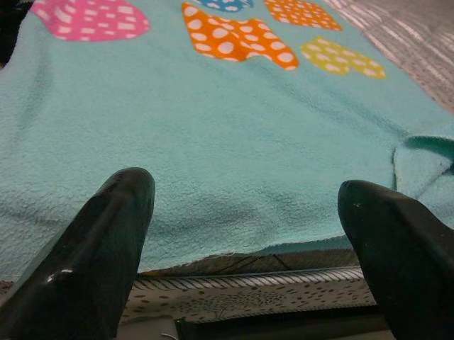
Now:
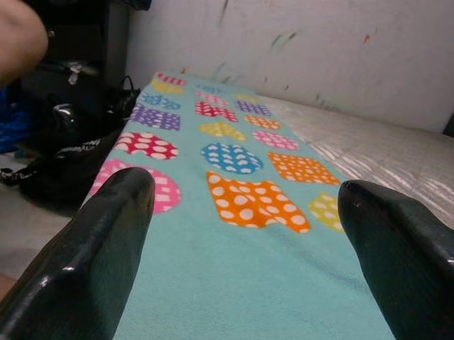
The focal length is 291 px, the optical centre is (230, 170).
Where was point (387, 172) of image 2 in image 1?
[399, 24]
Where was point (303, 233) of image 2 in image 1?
[289, 70]
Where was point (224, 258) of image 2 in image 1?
[194, 85]
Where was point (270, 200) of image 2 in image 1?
[256, 38]
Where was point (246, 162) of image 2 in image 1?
[233, 0]
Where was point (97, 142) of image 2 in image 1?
out of view
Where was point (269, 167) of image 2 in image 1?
[260, 7]
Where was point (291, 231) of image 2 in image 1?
[275, 66]
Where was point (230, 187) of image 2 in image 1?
[208, 19]
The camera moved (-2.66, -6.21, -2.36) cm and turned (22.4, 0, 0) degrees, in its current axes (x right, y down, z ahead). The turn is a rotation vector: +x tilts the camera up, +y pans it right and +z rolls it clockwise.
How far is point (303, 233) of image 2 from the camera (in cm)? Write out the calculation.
Match in image 1: (289, 70)
Lens distortion: small
Without the rotation = (289, 70) rotated by (-22.4, 0, 0) degrees = (286, 187)
Parallax in y = 187 - 233 = -46 px
Pixels from centre = 187 - 170 = 17 px
Depth = (focal length * move down - pixels from centre * move ahead) / parallax = (291 * (-6.21) - 17 * (-2.36)) / (-46) = (-1807.11 - (-40.12)) / (-46) = -1766.99 / (-46) = 38.4 cm
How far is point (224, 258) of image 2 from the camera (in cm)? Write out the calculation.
Match in image 1: (194, 85)
Lens distortion: small
Without the rotation = (194, 85) rotated by (-22.4, 0, 0) degrees = (195, 201)
Parallax in y = 201 - 258 = -57 px
Pixels from centre = 201 - 170 = 31 px
Depth = (focal length * move down - pixels from centre * move ahead) / parallax = (291 * (-6.21) - 31 * (-2.36)) / (-57) = (-1807.11 - (-73.16)) / (-57) = -1733.95 / (-57) = 30.4 cm
